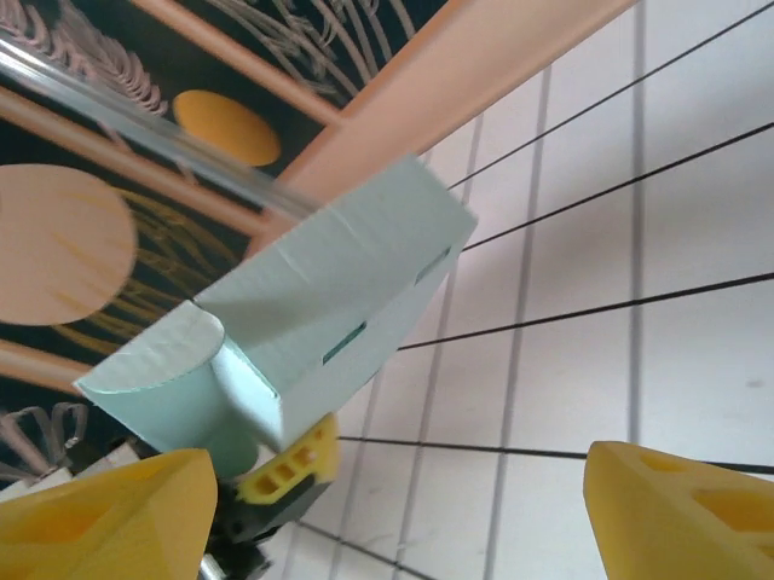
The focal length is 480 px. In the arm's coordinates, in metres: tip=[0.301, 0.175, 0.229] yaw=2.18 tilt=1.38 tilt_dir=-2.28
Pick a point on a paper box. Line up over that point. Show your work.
Paper box: pixel (302, 325)
Where the gripper would land: right of the picture
Gap right in the picture ≈ -0.034 m
Gap up in the picture ≈ 0.056 m
Picture right, in the arm's axes = (cos(yaw), sin(yaw)) = (cos(2.18), sin(2.18)) = (-0.572, 0.820)
Picture up, in the arm's axes = (-sin(yaw), cos(yaw)) = (-0.820, -0.572)
Move = gap right × picture right + gap up × picture up = -0.034 × (-0.572, 0.820) + 0.056 × (-0.820, -0.572) = (-0.026, -0.060) m
Target = tip + move = (0.301, 0.175) + (-0.026, -0.060) = (0.275, 0.115) m
Length of the move = √((-0.026)² + (-0.060)²) = 0.065 m
Lined up before moving (within 0.02 m)? 0.065 ≥ 0.02, so no
